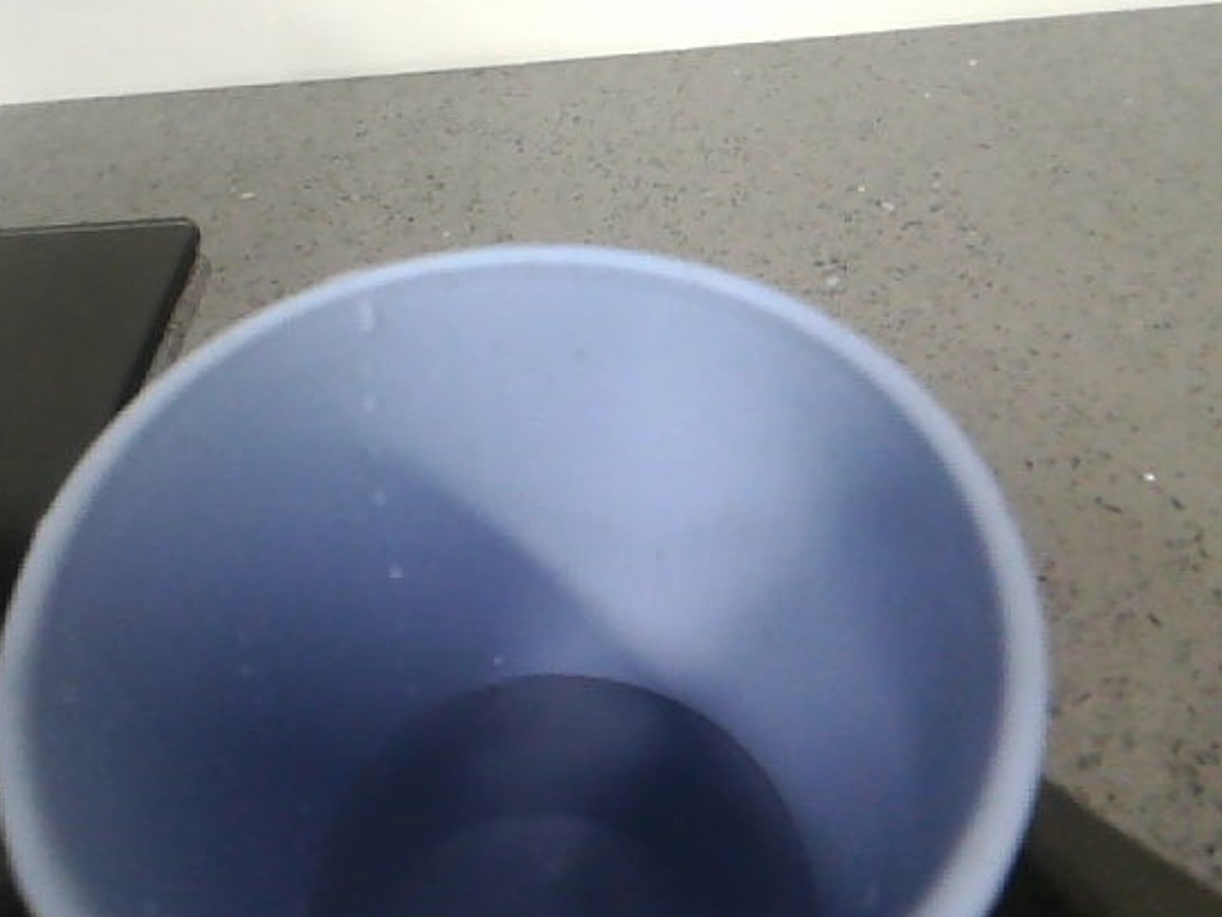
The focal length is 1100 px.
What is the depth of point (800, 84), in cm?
38.4
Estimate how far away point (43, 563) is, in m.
0.077
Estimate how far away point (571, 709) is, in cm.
12.6
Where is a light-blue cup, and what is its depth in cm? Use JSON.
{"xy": [531, 567], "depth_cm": 11.8}
